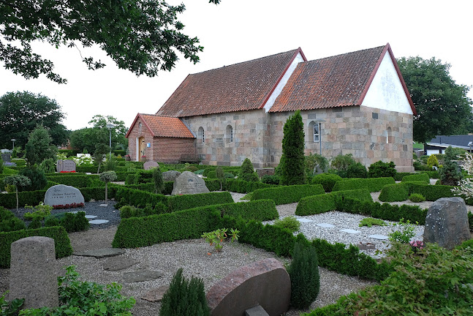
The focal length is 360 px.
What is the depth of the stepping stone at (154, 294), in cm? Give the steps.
Edge pixels: (140, 297), (168, 288)
Real size ≈ 36.1 cm
Size in the image = sqrt((168 - 140)^2 + (297 - 288)^2) = 29 px
Distance = focal length * real size / size in the image = 360 * 36.1 / 29 = 448.1 cm
